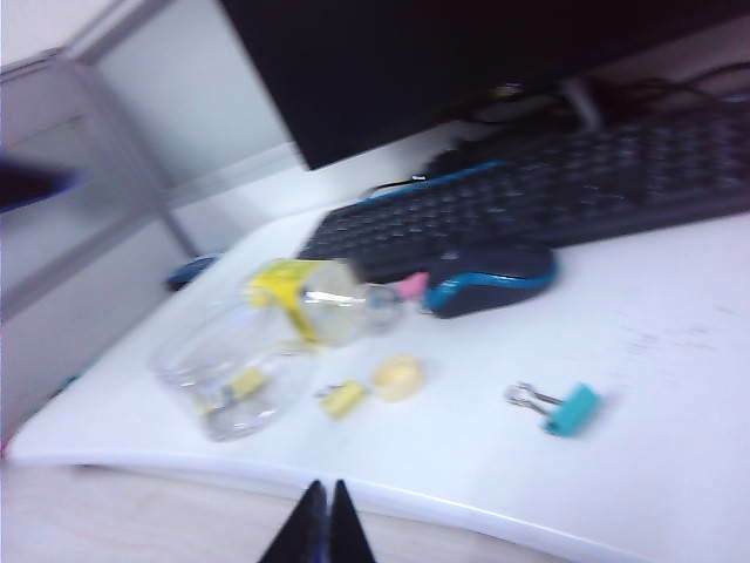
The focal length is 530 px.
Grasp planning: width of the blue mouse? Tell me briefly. About 42mm, judging by the image.
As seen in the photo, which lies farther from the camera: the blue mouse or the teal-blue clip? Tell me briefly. My answer is the blue mouse.
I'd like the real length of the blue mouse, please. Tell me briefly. Best guess, 87mm.
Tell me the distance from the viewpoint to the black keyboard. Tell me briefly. Depth: 366mm.
